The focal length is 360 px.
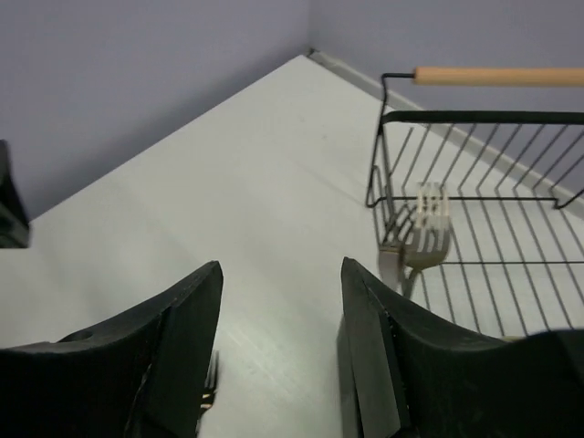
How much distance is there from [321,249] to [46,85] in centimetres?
38.7

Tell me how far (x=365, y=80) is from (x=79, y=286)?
0.555 m

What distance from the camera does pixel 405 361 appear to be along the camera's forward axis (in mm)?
64

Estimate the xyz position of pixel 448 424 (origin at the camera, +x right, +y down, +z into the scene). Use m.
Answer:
(0.023, 0.030, 0.053)

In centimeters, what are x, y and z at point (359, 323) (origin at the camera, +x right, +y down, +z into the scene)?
(1.9, 3.0, 10.5)

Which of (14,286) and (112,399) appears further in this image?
(14,286)

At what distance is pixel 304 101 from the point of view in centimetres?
60.8

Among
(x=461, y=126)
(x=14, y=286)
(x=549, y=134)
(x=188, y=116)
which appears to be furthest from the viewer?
(x=188, y=116)

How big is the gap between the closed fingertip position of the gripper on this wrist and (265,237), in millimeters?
321

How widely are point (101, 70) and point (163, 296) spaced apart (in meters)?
0.468

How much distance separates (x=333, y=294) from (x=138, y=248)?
25.3 centimetres

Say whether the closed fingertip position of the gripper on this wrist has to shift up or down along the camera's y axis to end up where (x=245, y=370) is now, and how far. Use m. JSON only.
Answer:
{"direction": "down", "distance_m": 0.140}

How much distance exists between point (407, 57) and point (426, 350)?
0.610 metres

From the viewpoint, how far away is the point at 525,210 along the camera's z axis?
487 millimetres

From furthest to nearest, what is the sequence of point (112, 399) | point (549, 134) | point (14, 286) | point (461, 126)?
point (461, 126)
point (549, 134)
point (14, 286)
point (112, 399)

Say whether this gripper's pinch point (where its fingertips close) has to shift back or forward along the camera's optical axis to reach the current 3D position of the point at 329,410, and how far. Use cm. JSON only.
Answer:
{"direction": "forward", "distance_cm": 21.4}

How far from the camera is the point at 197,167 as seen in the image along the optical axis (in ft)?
1.737

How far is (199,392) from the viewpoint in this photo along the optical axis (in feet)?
0.359

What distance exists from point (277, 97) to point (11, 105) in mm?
368

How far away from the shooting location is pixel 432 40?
0.526 meters

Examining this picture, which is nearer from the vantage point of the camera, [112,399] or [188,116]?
[112,399]

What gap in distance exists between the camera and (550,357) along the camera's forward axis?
32mm

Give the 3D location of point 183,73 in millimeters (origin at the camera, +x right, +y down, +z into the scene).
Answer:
(-169, -228, 552)

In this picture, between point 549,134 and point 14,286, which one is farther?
point 549,134

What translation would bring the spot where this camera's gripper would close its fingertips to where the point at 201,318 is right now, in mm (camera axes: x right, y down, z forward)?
(-23, 11, -38)

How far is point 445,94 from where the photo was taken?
56.2cm

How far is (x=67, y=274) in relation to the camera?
17.26 inches
